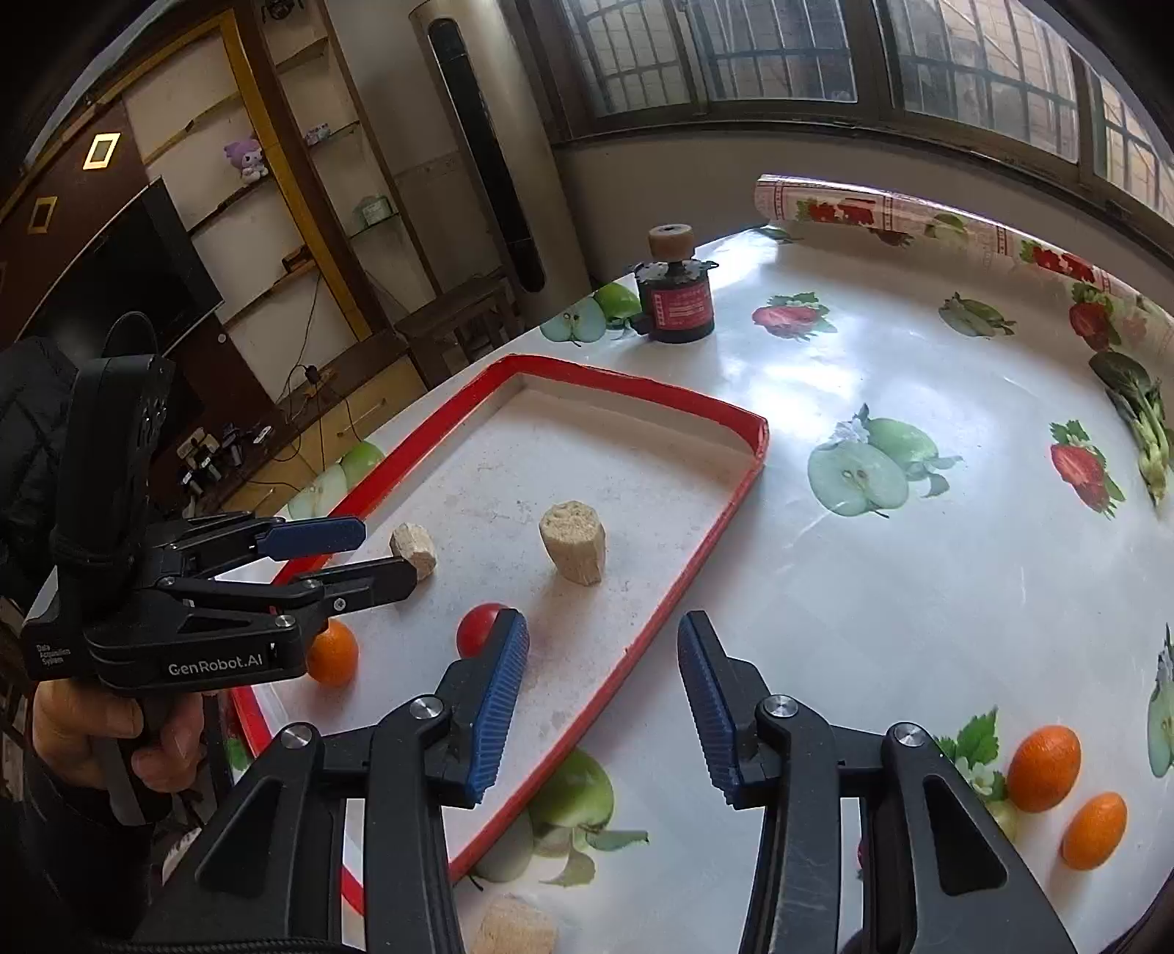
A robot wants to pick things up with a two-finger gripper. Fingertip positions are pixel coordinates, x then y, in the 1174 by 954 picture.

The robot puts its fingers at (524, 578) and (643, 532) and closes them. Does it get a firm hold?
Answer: Yes

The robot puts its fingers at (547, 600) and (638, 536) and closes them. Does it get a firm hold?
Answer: Yes

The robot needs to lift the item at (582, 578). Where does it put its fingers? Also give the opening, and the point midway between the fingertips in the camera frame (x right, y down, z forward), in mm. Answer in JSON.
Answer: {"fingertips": [[538, 576], [628, 534]], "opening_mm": 48, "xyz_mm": [-7, 24, 216]}

